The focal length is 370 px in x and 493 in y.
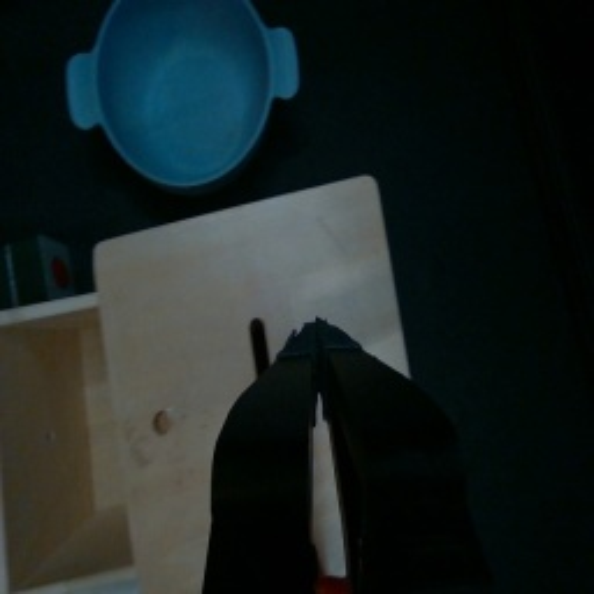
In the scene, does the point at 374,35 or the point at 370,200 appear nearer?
the point at 370,200

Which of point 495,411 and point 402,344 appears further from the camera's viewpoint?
point 495,411

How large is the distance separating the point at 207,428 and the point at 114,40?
214 mm

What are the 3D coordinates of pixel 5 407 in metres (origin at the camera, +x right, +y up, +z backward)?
(-0.159, -0.046, -0.195)

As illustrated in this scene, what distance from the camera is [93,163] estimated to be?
289 millimetres

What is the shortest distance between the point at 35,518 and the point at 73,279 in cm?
13.1

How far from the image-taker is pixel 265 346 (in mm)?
185

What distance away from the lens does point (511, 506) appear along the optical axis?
29.6 cm

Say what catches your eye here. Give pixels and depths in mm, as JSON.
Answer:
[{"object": "box", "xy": [235, 258], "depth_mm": 185}, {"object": "bowl", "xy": [182, 91], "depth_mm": 287}]

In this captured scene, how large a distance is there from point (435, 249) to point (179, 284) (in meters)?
0.215

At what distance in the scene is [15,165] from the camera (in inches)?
11.23

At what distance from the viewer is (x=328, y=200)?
19.0 cm

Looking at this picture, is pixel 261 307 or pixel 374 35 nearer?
pixel 261 307

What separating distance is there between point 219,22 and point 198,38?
0.072ft

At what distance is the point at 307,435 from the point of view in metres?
0.077

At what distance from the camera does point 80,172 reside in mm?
288

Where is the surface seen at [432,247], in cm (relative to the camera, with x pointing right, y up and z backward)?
(11.2, 3.0, -30.6)

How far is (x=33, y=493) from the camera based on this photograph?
20.7cm
